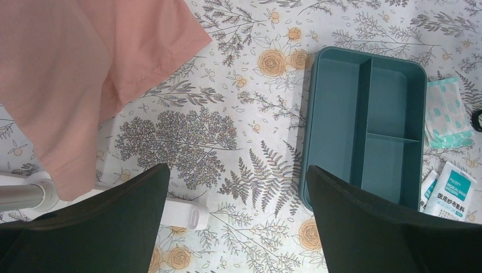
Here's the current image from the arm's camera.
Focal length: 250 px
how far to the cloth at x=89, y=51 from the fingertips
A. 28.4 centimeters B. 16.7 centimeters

B

